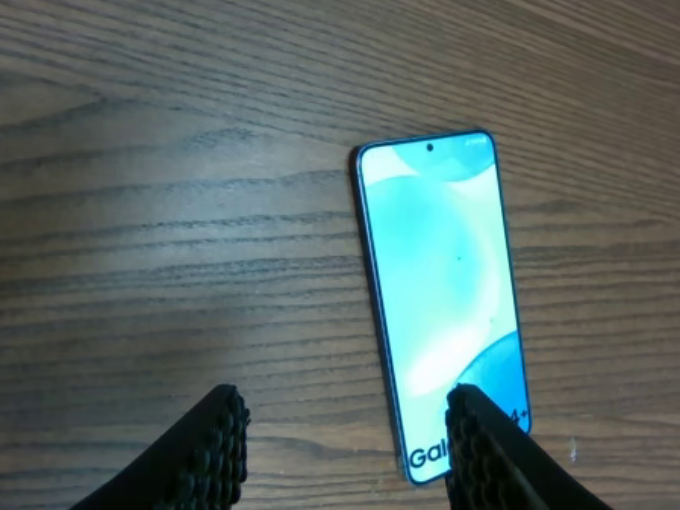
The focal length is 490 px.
Q: Is the gripper's aim off the phone at [424, 177] by no more than 0.91 inches? True or false?
A: False.
Q: The phone at [424, 177] is how far from the camera in inches? Roughly is fine. Reply in plain English.
A: The z-distance from the camera to the phone at [424, 177] is 9 inches.
